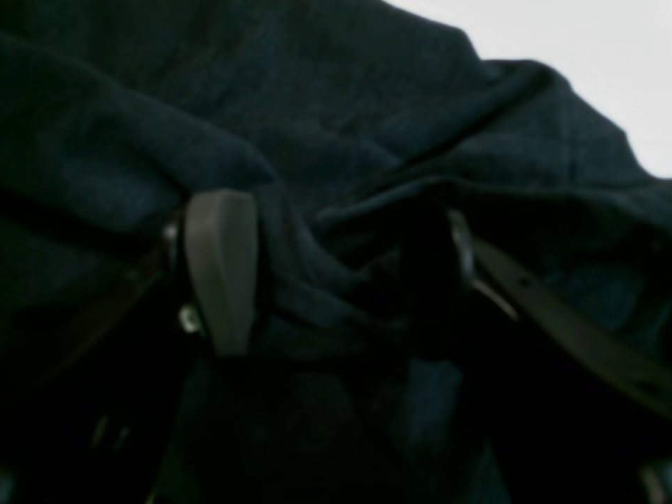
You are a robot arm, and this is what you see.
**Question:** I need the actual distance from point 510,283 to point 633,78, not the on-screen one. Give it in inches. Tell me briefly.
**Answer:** Around 3.8 in, point to point.

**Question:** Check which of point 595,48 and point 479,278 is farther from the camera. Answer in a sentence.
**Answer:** Point 595,48 is deeper.

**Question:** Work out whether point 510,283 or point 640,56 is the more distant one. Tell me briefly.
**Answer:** Looks like point 640,56.

